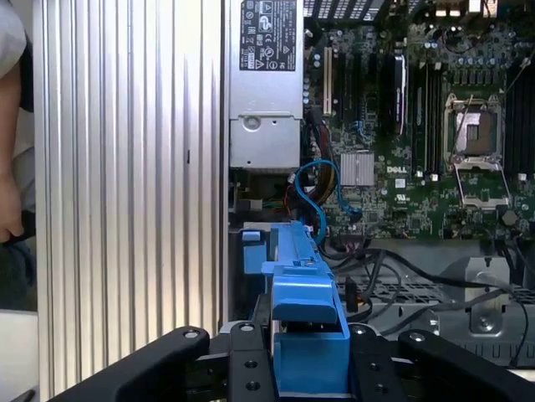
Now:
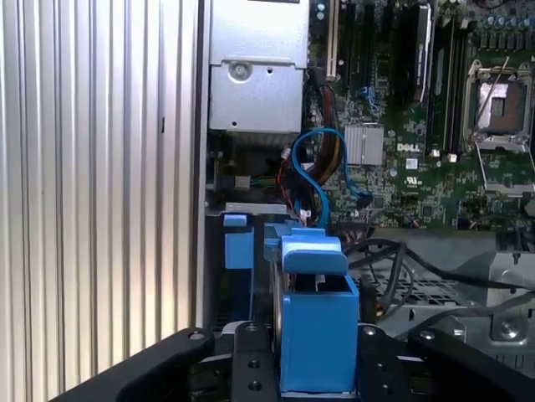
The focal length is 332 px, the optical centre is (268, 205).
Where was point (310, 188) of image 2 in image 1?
[311, 208]
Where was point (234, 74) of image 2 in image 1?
[248, 125]
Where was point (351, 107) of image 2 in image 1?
[346, 137]
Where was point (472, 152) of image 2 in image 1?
[452, 172]
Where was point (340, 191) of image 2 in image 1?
[339, 208]
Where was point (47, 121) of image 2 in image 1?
[94, 158]
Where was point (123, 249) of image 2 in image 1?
[157, 263]
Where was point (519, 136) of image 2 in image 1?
[493, 157]
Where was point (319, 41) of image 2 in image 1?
[317, 84]
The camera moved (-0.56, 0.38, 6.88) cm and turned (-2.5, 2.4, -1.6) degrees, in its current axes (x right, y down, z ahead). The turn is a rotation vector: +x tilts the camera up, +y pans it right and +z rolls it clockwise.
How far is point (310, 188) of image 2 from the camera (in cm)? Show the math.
Match in image 1: (311, 208)
Lens distortion: small
With the camera's turn undone = (311, 208) rotated by (2.5, -2.4, 1.6) degrees = (297, 195)
Shift in x = 297 - 310 = -13 px
Pixels from centre = 297 - 268 = 29 px
Depth = (focal length * move right - pixels from centre * move ahead) / shift = (332 * (-0.56) - 29 * 6.88) / (-13) = (-185.92 - 199.52) / (-13) = -385.44 / (-13) = 29.6 cm
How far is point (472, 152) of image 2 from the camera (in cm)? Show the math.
Match in image 1: (452, 172)
Lens distortion: small
With the camera's turn undone = (452, 172) rotated by (2.5, -2.4, 1.6) degrees = (436, 163)
Shift in x = 436 - 472 = -36 px
Pixels from centre = 436 - 268 = 168 px
Depth = (focal length * move right - pixels from centre * move ahead) / shift = (332 * (-0.56) - 168 * 6.88) / (-36) = (-185.92 - 1155.84) / (-36) = -1341.76 / (-36) = 37.3 cm
